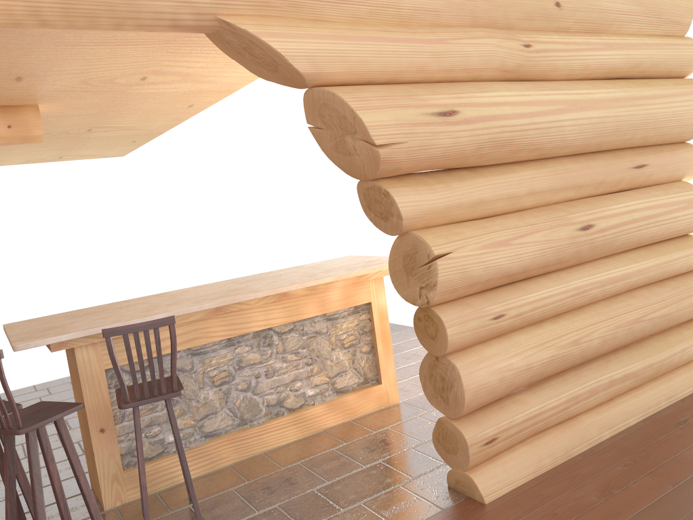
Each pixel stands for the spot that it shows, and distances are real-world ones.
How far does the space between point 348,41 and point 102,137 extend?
559cm

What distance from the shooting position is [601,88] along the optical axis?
418 cm

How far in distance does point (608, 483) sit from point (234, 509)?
90.4 inches

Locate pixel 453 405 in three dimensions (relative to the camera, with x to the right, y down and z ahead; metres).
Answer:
(0.64, 0.87, 3.59)

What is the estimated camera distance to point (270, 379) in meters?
4.77

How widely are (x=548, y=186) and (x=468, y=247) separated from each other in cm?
92

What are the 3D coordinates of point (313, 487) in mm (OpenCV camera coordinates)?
(-218, 1511, 4000)

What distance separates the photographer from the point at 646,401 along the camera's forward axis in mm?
4420

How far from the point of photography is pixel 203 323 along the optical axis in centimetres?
441

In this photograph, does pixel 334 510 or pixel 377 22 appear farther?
pixel 334 510

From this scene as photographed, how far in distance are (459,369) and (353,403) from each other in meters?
1.82

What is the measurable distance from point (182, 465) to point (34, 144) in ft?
18.2

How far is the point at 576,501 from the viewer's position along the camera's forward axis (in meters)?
3.41

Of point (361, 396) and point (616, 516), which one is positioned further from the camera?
point (361, 396)

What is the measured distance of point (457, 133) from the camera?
11.2ft

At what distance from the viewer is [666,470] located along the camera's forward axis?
361cm

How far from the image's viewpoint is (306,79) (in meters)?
3.07

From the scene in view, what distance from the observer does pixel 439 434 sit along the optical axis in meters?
3.76

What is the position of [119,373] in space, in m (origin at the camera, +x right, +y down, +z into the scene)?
(-1.31, 0.66, 3.47)

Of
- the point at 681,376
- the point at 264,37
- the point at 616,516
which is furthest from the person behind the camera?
the point at 681,376

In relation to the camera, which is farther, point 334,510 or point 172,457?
point 172,457

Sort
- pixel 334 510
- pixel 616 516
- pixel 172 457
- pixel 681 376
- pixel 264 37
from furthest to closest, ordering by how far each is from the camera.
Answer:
pixel 681 376
pixel 172 457
pixel 334 510
pixel 616 516
pixel 264 37

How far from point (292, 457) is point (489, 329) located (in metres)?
1.87
